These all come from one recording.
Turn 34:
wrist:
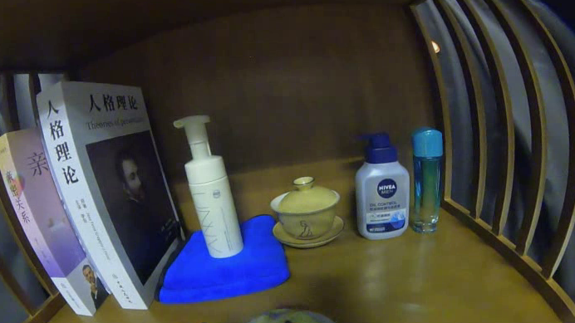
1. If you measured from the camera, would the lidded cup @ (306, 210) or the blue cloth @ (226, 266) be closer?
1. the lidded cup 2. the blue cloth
2
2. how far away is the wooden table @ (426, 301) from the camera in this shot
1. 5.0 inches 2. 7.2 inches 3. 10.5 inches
2
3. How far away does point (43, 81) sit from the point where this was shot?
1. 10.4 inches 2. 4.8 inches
1
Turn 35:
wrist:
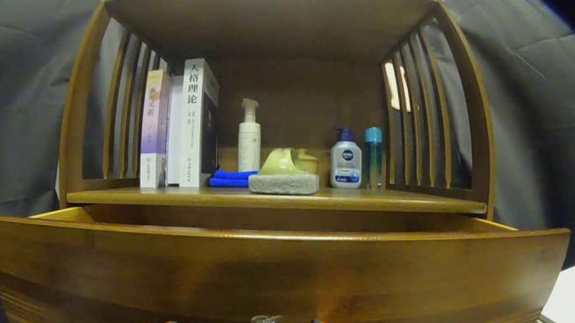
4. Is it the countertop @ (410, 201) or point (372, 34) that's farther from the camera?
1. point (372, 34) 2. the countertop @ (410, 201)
1
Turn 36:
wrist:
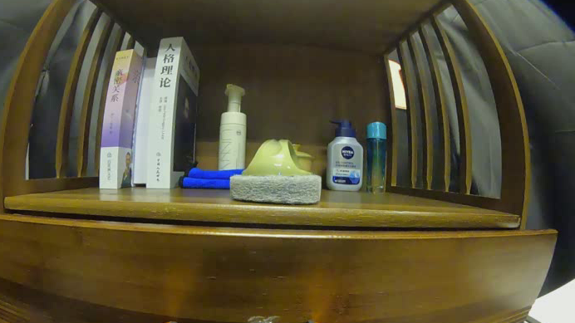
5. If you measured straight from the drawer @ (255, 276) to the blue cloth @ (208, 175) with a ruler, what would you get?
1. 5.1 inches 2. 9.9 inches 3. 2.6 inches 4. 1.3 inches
2
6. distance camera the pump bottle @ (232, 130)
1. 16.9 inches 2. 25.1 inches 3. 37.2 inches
1
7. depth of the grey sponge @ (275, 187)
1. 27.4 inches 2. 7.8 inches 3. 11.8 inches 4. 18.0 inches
2
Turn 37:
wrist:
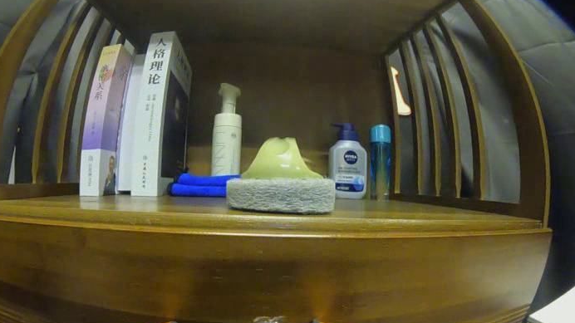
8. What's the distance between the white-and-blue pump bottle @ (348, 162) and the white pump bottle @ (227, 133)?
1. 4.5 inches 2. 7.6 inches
2
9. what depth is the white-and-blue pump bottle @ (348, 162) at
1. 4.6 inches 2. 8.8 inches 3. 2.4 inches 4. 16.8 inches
4
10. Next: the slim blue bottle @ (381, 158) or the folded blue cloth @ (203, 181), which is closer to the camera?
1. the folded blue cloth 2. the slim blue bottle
1
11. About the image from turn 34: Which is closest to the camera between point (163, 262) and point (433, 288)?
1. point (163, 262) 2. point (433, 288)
2
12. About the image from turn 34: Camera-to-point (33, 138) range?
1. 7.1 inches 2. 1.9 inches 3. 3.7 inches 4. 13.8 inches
1
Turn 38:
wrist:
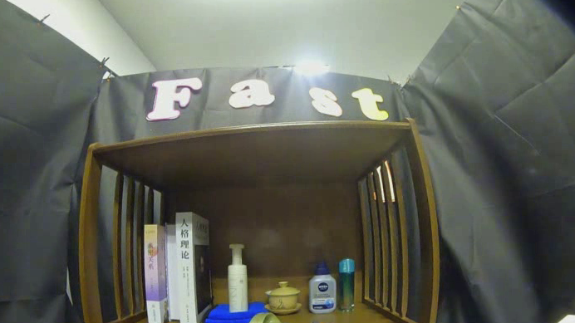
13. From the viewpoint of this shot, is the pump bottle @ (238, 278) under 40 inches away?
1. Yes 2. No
1
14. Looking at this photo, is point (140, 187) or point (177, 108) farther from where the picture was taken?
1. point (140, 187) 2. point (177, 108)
2
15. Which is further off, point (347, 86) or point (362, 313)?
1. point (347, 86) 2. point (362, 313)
1
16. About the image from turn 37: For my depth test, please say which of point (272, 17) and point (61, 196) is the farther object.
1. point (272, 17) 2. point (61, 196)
1
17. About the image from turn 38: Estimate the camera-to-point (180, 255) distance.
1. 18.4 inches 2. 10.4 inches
1
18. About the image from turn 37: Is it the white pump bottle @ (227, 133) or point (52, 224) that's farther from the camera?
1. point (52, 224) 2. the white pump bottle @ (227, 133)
2
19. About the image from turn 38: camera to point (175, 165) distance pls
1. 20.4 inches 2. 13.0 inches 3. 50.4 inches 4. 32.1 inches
1
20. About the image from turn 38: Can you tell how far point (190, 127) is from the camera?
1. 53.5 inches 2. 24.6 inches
1
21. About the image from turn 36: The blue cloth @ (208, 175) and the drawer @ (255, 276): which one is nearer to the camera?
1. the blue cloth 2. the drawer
2
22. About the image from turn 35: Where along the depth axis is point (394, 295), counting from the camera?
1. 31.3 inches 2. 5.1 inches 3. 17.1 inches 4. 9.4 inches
2
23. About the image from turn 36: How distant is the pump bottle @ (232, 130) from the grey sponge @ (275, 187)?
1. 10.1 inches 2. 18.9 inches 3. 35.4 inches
1
